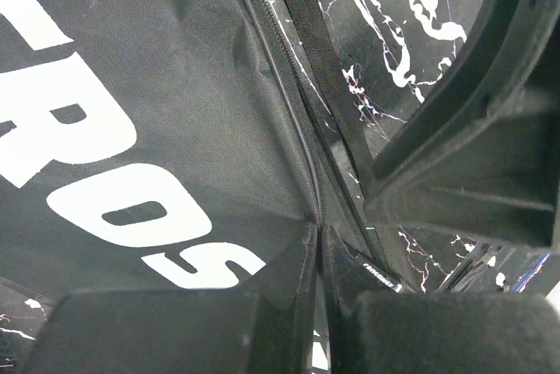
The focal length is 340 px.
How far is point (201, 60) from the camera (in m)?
0.18
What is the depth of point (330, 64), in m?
0.21
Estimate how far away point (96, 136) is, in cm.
17.0
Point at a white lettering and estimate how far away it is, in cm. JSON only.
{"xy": [138, 183], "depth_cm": 18.5}
